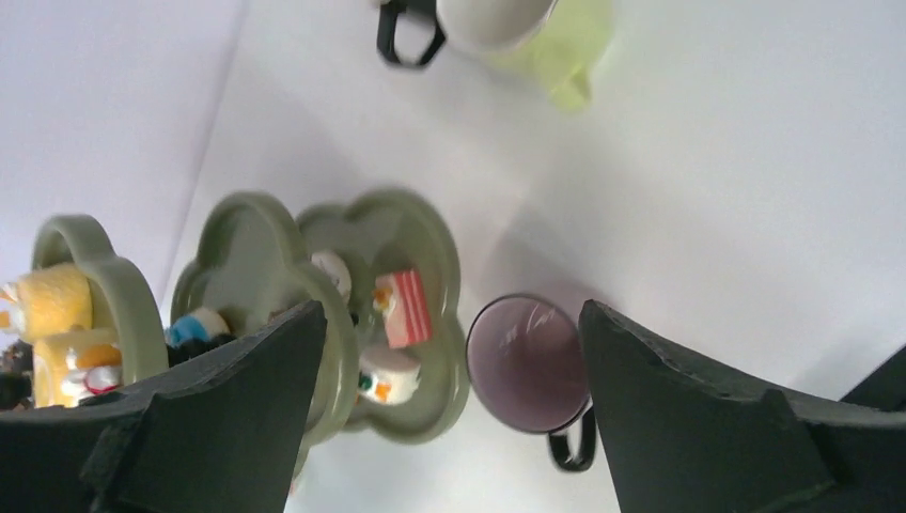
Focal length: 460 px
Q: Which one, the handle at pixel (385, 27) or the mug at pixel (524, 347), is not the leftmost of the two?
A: the mug
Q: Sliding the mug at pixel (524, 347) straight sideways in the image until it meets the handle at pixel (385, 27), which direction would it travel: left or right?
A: left
